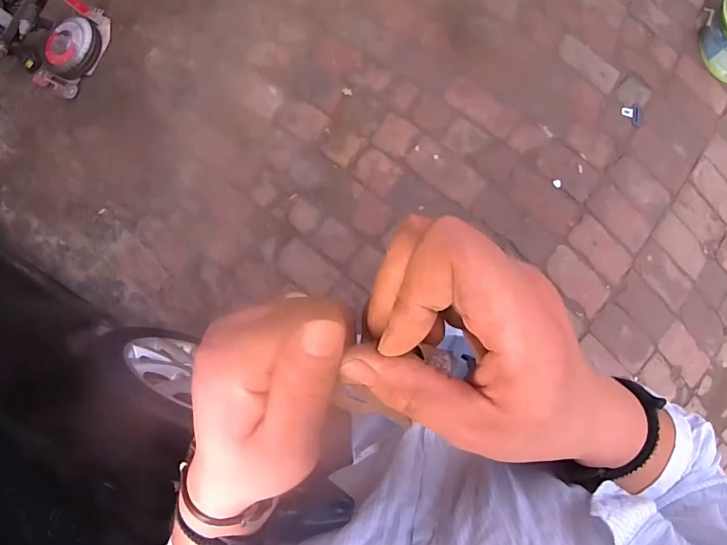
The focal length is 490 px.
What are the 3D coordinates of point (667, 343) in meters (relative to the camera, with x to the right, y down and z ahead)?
(1.037, 0.261, 1.423)

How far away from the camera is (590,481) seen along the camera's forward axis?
0.795 ft

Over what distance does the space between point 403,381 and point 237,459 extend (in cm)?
7.5

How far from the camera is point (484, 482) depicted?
0.951 feet

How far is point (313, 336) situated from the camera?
0.16 metres

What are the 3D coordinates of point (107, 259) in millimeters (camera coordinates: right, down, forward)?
(-911, -34, 1585)

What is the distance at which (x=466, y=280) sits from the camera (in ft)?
0.48

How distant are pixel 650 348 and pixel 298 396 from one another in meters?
1.61

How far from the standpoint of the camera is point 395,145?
1.47 metres

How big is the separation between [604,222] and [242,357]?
1496 mm

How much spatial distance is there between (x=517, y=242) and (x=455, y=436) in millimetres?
1374

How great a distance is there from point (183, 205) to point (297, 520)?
139.3cm

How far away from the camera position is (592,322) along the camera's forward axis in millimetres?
1443

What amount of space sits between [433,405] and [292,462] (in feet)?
0.21

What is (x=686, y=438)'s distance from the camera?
266 mm

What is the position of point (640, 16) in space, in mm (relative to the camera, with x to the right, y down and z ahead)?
(1036, -864, 1378)

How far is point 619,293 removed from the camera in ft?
4.68

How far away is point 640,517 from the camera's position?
20.4cm
